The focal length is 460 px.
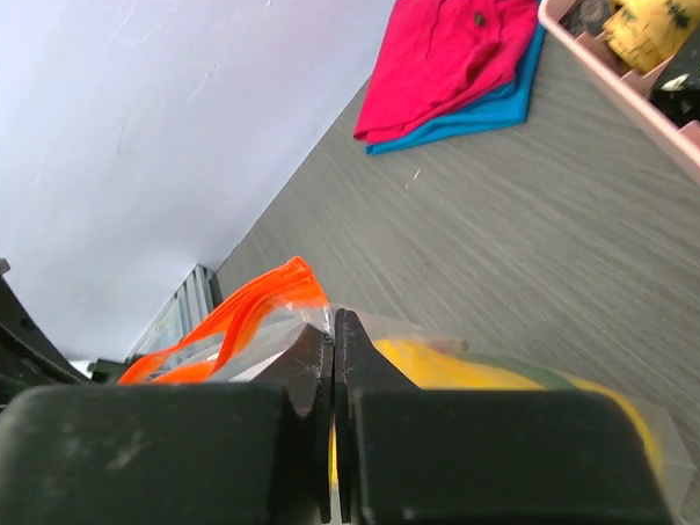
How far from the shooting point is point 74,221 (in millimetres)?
707

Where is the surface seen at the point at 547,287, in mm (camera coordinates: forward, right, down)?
(343, 149, 19)

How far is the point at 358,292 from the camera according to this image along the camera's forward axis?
49.2 centimetres

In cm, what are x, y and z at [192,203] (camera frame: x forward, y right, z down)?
(75.8, -26.3, -9.9)

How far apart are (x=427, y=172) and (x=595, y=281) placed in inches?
8.91

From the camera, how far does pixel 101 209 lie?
711 millimetres

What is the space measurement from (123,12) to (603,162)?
598 mm

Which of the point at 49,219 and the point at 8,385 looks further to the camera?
the point at 49,219

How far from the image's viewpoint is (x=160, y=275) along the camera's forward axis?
0.810m

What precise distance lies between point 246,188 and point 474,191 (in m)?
0.454

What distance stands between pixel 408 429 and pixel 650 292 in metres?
0.322

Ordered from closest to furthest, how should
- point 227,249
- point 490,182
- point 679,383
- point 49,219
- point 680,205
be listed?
point 679,383
point 680,205
point 490,182
point 49,219
point 227,249

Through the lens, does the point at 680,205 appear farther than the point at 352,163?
No

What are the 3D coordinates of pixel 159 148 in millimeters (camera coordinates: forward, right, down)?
(692, -293, -174)

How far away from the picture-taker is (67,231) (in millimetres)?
711

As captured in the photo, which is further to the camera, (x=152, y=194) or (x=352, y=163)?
(x=152, y=194)

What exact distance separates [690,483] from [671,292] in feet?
0.361

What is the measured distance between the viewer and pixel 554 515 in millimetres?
29

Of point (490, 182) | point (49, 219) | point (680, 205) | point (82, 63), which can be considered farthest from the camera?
point (49, 219)

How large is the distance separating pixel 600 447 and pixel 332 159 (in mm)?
642

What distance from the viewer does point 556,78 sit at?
0.422 m

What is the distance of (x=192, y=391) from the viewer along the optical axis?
0.035 meters

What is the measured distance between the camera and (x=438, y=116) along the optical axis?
48.2 cm
